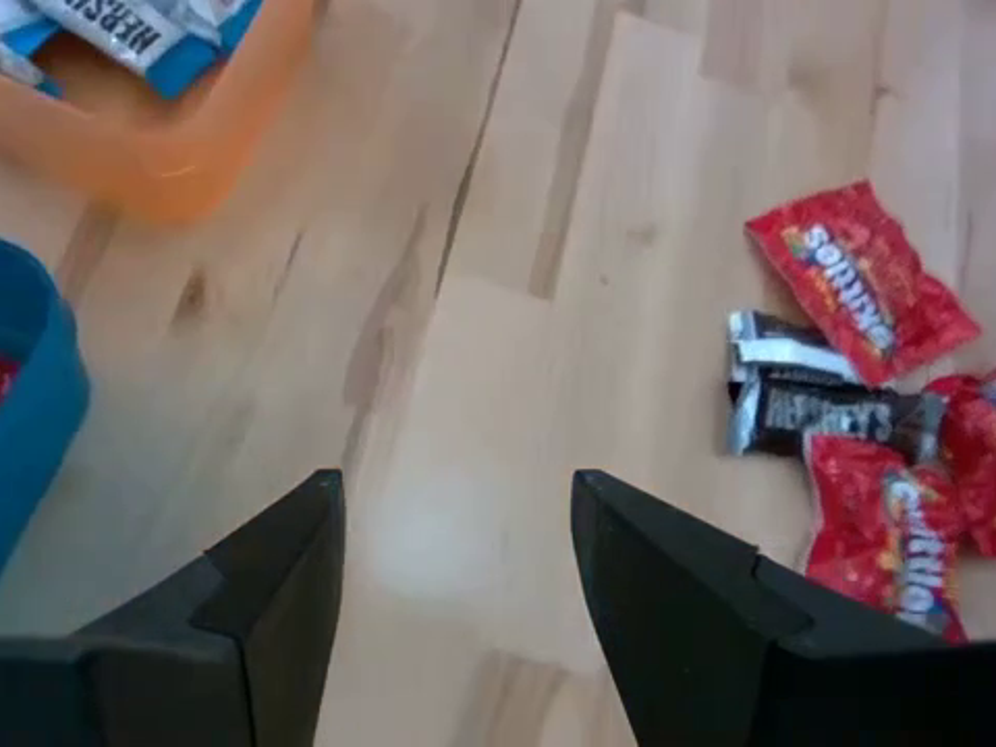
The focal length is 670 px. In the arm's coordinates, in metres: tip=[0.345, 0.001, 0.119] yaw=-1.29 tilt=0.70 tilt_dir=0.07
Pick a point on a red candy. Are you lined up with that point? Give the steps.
Red candy: pixel (889, 314)
Going straight down, the gripper lands at: (370, 554)
Gap right in the picture ≈ 0.213 m
Gap up in the picture ≈ 0.097 m
Picture right, in the arm's axes = (cos(yaw), sin(yaw)) = (cos(-1.29), sin(-1.29)) = (0.277, -0.961)
Picture up, in the arm's axes = (-sin(yaw), cos(yaw)) = (0.961, 0.277)
Move = gap right × picture right + gap up × picture up = 0.213 × (0.277, -0.961) + 0.097 × (0.961, 0.277) = (0.152, -0.178) m
Target = tip + move = (0.345, 0.001) + (0.152, -0.178) = (0.497, -0.177) m
Length of the move = √(0.152² + (-0.178)²) = 0.234 m
Lined up (within 0.02 m)? 0.234 ≥ 0.02, so no
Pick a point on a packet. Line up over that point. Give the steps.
Packet: pixel (880, 559)
Going straight down, the gripper lands at: (370, 554)
Gap right in the picture ≈ 0.176 m
Gap up in the picture ≈ -0.002 m
Picture right, in the arm's axes = (cos(yaw), sin(yaw)) = (cos(-1.29), sin(-1.29)) = (0.277, -0.961)
Picture up, in the arm's axes = (-sin(yaw), cos(yaw)) = (0.961, 0.277)
Move = gap right × picture right + gap up × picture up = 0.176 × (0.277, -0.961) + (-0.002) × (0.961, 0.277) = (0.047, -0.170) m
Target = tip + move = (0.345, 0.001) + (0.047, -0.170) = (0.392, -0.169) m
Length of the move = √(0.047² + (-0.170)²) = 0.176 m
Lined up before moving (within 0.02 m)? 0.176 ≥ 0.02, so no
